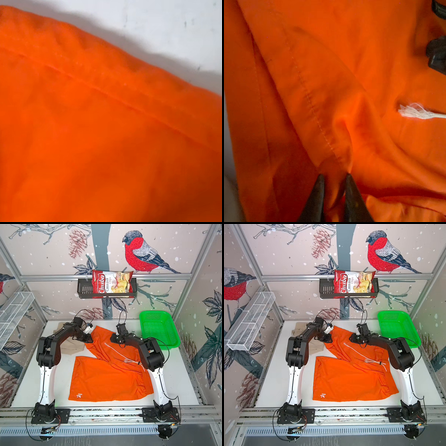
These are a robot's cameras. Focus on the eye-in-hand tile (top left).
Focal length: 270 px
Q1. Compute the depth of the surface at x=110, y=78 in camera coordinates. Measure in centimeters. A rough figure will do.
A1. 12

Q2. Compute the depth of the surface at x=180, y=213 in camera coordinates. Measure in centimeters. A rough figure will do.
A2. 9

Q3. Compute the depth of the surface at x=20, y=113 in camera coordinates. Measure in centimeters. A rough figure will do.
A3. 14

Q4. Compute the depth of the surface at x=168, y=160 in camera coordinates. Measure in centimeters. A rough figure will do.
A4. 10

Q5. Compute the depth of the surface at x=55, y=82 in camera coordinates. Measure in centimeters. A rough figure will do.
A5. 14

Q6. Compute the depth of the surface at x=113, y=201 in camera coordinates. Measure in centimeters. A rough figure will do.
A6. 11

